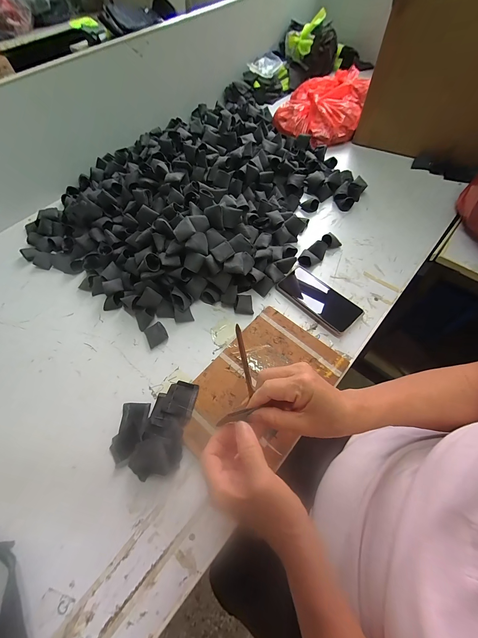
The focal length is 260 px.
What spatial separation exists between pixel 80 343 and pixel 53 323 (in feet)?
0.285

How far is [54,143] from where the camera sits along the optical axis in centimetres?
92.0

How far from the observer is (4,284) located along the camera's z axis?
58.4 centimetres

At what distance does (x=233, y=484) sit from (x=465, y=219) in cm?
74.1

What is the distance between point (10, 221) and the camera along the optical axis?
112.0cm

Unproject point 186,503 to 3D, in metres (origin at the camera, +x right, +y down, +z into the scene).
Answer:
(-0.074, 0.260, 0.362)

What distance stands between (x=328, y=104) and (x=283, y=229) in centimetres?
50.6

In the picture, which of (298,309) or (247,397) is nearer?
(247,397)

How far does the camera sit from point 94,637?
0.982 ft

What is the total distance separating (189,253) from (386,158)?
633 millimetres

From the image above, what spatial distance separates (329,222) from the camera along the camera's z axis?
62.4 cm

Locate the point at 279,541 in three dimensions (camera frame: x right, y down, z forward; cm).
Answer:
(3.3, 18.3, 21.1)

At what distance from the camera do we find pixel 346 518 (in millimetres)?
312

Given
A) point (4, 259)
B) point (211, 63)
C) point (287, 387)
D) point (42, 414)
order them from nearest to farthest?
1. point (287, 387)
2. point (42, 414)
3. point (4, 259)
4. point (211, 63)

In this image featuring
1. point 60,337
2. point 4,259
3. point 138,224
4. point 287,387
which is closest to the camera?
point 287,387

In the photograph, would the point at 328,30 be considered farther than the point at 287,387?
Yes

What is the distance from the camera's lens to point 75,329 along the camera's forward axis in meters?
0.515

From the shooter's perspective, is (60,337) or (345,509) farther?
(60,337)

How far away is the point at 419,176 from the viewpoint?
679 millimetres

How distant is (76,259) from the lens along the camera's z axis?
0.588 metres

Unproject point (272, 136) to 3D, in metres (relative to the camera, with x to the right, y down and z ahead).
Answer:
(0.096, -0.520, 0.732)

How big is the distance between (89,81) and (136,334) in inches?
31.91

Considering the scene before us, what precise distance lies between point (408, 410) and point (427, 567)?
13.2cm
